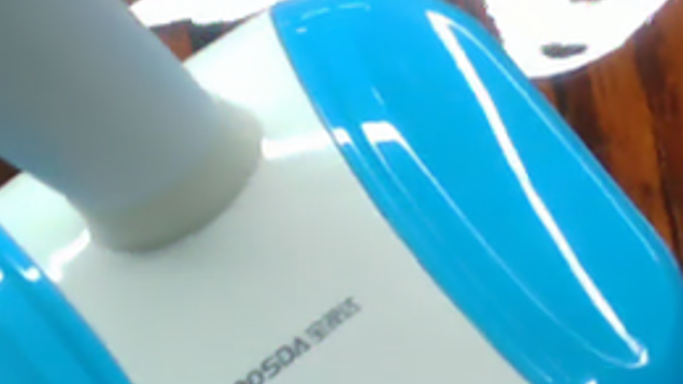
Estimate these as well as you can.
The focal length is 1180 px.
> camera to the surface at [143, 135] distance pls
roughly 9.8 in
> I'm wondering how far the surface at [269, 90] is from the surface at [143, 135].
roughly 2.4 in
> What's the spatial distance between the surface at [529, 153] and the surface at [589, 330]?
roughly 1.8 in
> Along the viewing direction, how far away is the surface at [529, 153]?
roughly 11.4 in
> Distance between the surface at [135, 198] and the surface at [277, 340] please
roughly 1.8 in
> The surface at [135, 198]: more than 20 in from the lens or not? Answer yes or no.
no
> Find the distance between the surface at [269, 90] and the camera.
roughly 11.9 in
